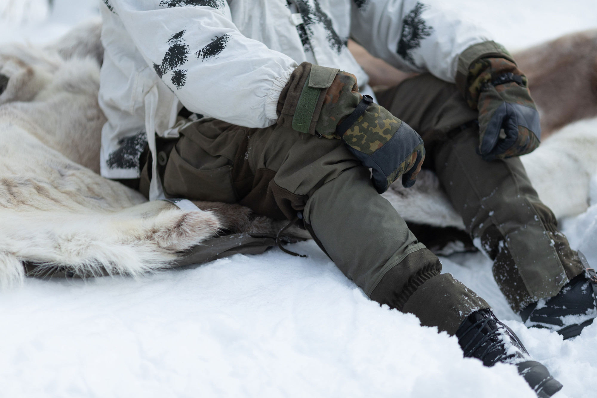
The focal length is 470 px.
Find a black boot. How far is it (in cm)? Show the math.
Pixel: (502, 350)
Edge pixels: (464, 320), (557, 390)
Span in the image = √((557 − 464)² + (390 − 320)²) = 116 px
Actual span ≈ 18.1 cm
Distance from the camera = focal length × actual span / span in the image = 470 × 18.1 / 116 = 73.3 cm
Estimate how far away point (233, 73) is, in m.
0.835
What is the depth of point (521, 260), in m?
0.925
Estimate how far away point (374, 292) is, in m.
0.782
